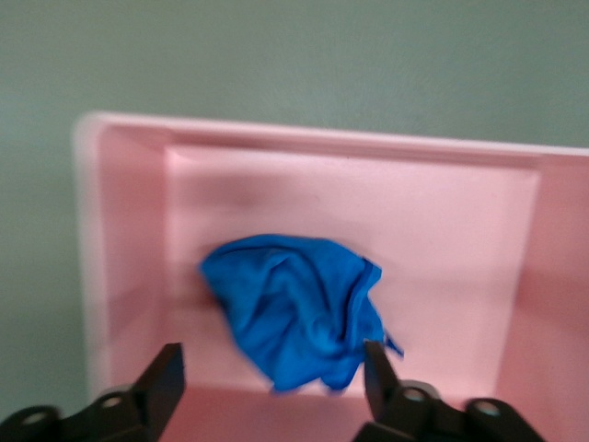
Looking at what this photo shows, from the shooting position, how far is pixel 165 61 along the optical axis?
0.274m

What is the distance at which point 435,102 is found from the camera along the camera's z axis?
28.0cm

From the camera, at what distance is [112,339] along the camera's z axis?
0.744 feet

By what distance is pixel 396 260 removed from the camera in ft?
1.017

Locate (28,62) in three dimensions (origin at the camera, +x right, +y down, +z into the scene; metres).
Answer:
(-0.209, -0.125, 0.275)

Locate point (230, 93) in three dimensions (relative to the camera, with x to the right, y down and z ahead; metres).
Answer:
(-0.052, -0.101, 0.279)

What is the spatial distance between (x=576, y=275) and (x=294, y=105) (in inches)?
9.37

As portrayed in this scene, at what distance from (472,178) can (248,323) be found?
0.719 ft

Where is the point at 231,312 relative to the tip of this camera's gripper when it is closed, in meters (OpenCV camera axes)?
(-0.043, 0.015, 0.129)

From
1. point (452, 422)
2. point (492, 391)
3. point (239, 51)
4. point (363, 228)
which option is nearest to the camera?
point (452, 422)

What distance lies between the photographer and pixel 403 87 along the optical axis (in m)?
0.277

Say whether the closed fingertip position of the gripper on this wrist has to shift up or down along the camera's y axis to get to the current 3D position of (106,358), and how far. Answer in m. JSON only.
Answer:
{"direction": "down", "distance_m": 0.026}

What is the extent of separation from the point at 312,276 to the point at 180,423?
16.5 centimetres

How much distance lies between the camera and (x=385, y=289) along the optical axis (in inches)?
12.46

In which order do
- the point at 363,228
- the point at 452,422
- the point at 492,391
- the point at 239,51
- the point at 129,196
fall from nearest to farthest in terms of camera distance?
1. the point at 452,422
2. the point at 129,196
3. the point at 239,51
4. the point at 363,228
5. the point at 492,391

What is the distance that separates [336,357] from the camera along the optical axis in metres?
0.283

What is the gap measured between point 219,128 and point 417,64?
16.2 centimetres

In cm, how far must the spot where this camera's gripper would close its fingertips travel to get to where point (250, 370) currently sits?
19.3

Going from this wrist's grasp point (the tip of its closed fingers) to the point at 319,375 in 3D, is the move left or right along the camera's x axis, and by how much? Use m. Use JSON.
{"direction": "right", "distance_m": 0.030}

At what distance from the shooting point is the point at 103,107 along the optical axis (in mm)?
282

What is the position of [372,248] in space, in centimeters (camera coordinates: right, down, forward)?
(6.5, 2.2, 30.8)

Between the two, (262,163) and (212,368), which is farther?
(212,368)

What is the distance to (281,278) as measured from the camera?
0.277m

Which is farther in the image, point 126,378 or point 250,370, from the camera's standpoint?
point 250,370

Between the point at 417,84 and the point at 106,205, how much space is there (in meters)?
0.239

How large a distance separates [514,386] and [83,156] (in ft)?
1.348
